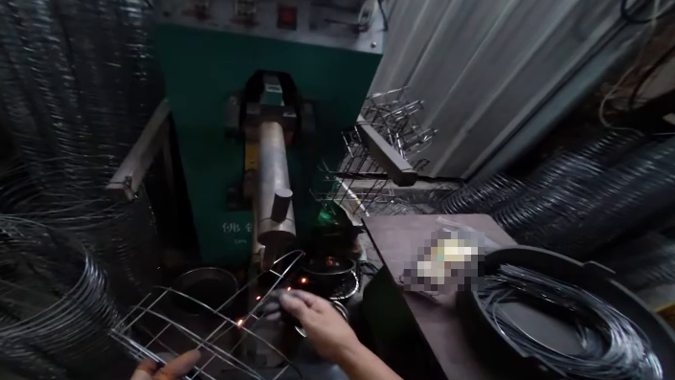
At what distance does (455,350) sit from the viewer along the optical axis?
1.830 feet

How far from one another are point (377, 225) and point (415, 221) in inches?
4.81

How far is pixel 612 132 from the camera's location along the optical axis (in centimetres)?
140.3

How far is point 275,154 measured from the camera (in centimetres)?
42.0

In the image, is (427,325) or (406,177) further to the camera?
(427,325)

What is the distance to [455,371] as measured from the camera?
1.713ft

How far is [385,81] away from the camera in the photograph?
1243mm

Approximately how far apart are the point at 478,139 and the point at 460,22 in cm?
68.1

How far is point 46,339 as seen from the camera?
16.74 inches

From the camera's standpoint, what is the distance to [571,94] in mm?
1482

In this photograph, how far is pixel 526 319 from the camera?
25.56 inches

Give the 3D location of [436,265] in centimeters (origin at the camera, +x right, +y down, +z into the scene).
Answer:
(22.3, 23.1, 70.4)

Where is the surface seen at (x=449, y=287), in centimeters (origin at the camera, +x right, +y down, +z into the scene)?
(24.5, 28.9, 67.6)

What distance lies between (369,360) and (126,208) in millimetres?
577

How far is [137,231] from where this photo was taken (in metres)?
0.67

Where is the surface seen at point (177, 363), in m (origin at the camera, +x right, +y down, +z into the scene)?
(-0.159, 0.228, 0.265)

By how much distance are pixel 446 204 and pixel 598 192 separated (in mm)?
516

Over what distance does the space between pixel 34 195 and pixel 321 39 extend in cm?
73.7

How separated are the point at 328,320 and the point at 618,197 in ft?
4.18
